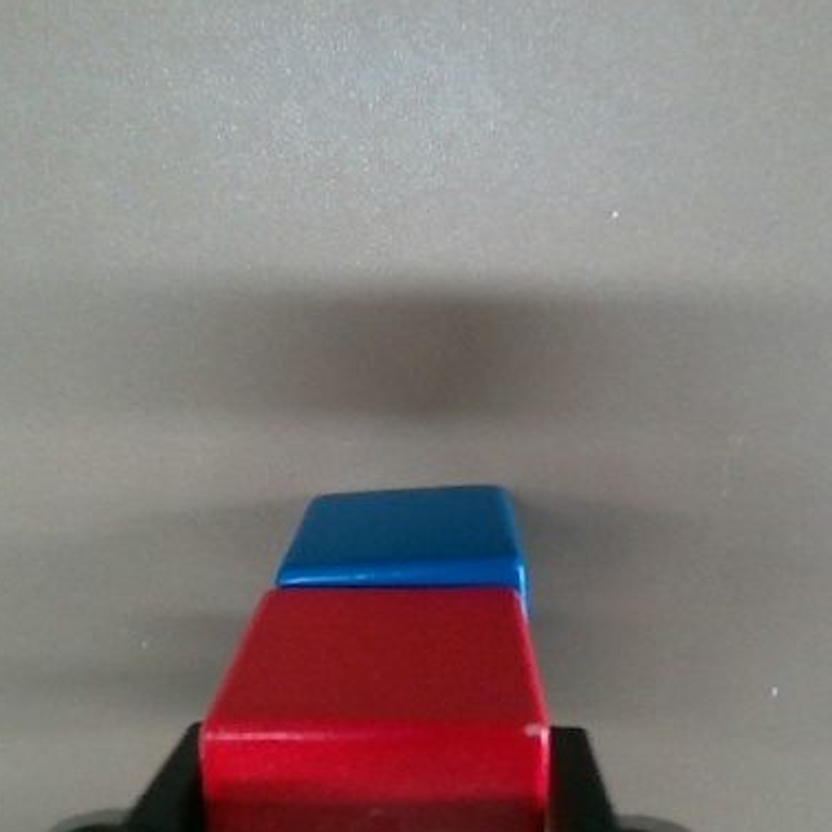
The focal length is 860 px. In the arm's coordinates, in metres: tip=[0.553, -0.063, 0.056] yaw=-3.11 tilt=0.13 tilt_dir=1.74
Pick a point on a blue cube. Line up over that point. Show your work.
Blue cube: pixel (403, 538)
Spot straight below the gripper: (394, 769)
Offset right in the picture ~ 0.002 m
Offset up in the picture ~ 0.036 m
Picture right, in the arm's axes = (cos(yaw), sin(yaw)) = (cos(-3.11), sin(-3.11)) = (-1.000, -0.032)
Picture up, in the arm's axes = (-sin(yaw), cos(yaw)) = (0.032, -1.000)
Move = offset right * picture right + offset up * picture up = 0.002 * (-1.000, -0.032) + 0.036 * (0.032, -1.000) = (-0.001, -0.036) m
Target = tip + move = (0.553, -0.063) + (-0.001, -0.036) = (0.552, -0.099) m
Distance to move = sqrt((-0.001)**2 + (-0.036)**2) = 0.036 m
Already lined up (within 0.02 m)? 0.036 >= 0.02, so no
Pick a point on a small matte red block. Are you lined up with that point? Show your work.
Small matte red block: pixel (373, 751)
Spot straight below the gripper: (394, 769)
Offset right in the picture ~ -0.001 m
Offset up in the picture ~ 0.027 m
Picture right, in the arm's axes = (cos(yaw), sin(yaw)) = (cos(-3.11), sin(-3.11)) = (-1.000, -0.032)
Picture up, in the arm's axes = (-sin(yaw), cos(yaw)) = (0.032, -1.000)
Move = offset right * picture right + offset up * picture up = -0.001 * (-1.000, -0.032) + 0.027 * (0.032, -1.000) = (0.002, -0.027) m
Target = tip + move = (0.553, -0.063) + (0.002, -0.027) = (0.555, -0.090) m
Distance to move = sqrt(0.002**2 + (-0.027)**2) = 0.027 m
Lined up (within 0.02 m)? 0.027 >= 0.02, so no
